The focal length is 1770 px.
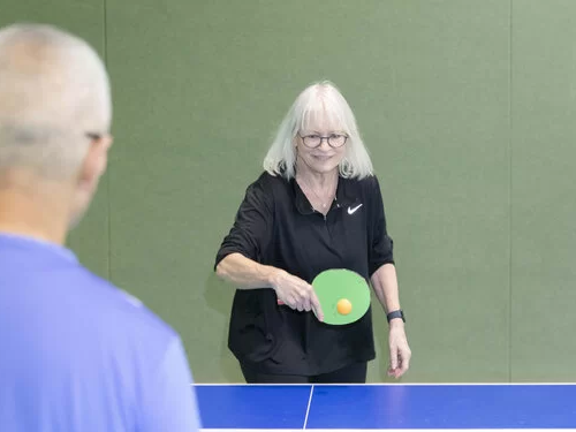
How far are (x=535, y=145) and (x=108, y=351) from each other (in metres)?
7.42

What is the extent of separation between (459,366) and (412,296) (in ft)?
1.45

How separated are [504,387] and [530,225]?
361 centimetres

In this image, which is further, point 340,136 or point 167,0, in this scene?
point 167,0

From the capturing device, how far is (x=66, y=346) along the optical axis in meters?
1.63

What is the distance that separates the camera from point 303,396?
5.32 meters

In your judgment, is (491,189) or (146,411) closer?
(146,411)

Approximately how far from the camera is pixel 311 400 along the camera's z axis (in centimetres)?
526

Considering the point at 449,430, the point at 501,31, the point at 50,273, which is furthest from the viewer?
the point at 501,31

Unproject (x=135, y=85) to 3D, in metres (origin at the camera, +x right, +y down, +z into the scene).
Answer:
(-0.79, -0.68, 9.21)

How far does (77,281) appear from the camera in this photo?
1.67 meters

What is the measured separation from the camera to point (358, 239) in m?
5.96

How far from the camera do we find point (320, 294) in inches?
221

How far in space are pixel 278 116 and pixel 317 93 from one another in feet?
10.8

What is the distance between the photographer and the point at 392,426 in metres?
4.76

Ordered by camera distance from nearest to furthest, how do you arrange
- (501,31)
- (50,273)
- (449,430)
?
(50,273) < (449,430) < (501,31)

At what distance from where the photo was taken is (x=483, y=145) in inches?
353

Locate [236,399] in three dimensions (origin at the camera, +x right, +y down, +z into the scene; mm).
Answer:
(-153, 548, 5306)

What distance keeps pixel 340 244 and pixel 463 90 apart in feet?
10.5

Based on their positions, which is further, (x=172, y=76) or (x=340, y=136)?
(x=172, y=76)

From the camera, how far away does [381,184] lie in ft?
29.9

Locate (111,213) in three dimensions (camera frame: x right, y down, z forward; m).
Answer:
(-0.94, -0.01, 9.40)

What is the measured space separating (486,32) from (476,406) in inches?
159
